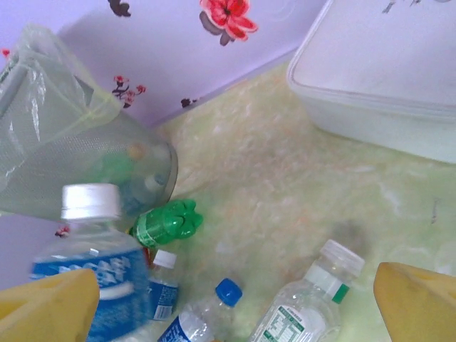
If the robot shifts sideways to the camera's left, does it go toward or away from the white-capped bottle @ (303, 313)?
Away from
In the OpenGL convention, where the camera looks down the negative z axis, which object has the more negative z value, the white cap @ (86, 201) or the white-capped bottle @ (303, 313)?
The white-capped bottle
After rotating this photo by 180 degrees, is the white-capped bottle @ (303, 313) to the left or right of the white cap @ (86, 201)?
Left
